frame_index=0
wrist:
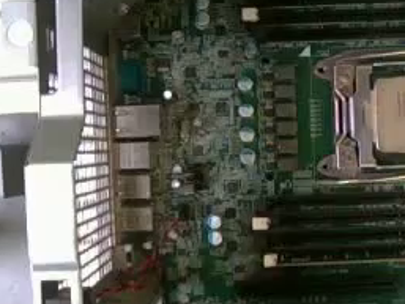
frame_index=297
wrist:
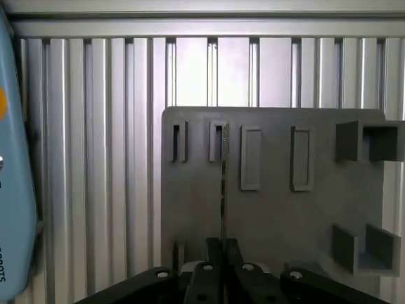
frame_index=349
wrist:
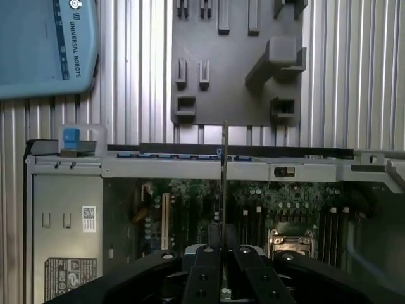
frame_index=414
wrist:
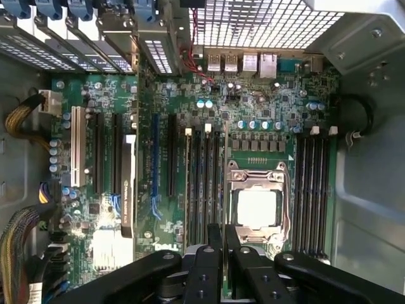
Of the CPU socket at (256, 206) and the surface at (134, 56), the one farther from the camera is the CPU socket at (256, 206).
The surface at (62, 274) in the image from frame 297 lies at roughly 26.4 cm from the camera.
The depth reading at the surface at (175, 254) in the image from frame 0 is 36.1 cm.
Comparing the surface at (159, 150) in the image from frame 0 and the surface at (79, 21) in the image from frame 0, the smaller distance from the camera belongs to the surface at (79, 21) in the image from frame 0.
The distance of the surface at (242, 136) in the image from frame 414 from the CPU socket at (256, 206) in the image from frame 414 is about 8.0 cm.
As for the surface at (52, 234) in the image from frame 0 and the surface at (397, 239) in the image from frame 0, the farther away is the surface at (397, 239) in the image from frame 0.
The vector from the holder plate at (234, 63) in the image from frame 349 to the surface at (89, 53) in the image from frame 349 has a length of 21.8 cm.
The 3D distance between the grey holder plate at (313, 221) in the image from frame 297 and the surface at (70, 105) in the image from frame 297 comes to 25.5 cm.
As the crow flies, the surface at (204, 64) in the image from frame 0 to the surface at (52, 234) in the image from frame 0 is 17.4 cm.
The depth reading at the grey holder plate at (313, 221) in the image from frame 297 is 25.5 cm.
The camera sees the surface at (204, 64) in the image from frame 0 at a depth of 35.9 cm.
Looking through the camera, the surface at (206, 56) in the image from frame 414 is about 25.9 cm away.
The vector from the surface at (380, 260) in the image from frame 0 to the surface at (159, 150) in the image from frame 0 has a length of 14.0 cm.
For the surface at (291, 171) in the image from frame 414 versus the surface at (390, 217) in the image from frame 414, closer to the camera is the surface at (390, 217) in the image from frame 414.
